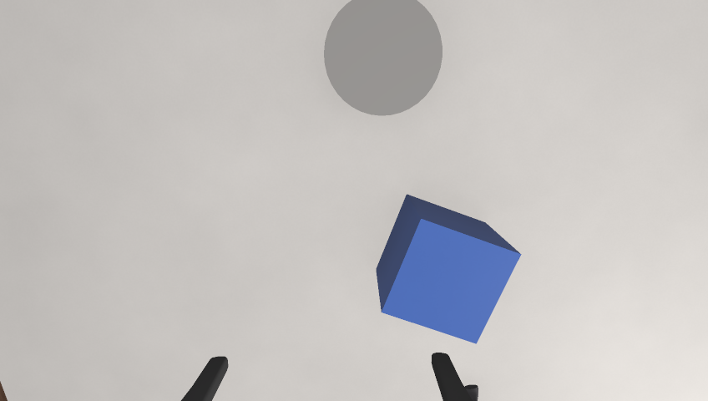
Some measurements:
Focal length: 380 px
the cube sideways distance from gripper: Right by 4 cm.
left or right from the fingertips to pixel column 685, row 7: Right.
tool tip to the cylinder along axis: 4 cm.
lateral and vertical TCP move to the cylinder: Right by 2 cm / up by 11 cm.
